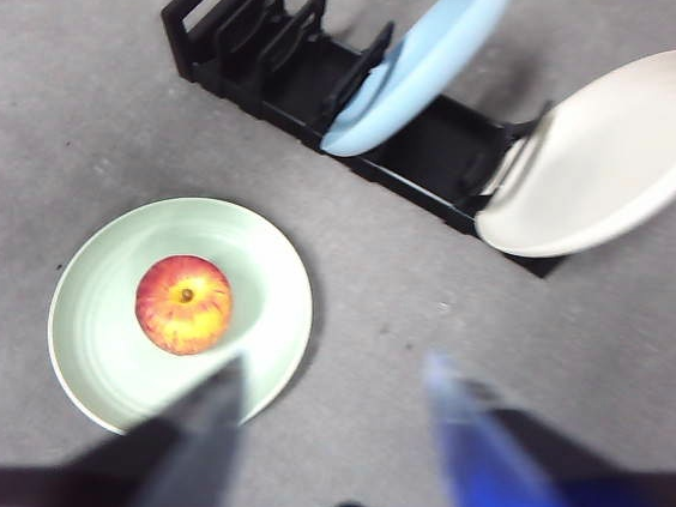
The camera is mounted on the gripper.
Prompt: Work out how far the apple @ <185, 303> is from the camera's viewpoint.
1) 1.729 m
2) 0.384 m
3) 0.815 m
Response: 2)

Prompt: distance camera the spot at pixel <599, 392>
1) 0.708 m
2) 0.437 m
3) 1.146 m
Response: 2)

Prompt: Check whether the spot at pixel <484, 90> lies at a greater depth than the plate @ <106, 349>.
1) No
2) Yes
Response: 2)

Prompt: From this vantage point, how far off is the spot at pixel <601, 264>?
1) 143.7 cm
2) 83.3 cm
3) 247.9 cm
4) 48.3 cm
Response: 4)

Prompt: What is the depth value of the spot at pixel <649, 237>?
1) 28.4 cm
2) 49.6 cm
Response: 2)

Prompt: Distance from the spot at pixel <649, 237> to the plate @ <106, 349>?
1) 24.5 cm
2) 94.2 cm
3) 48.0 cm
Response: 3)

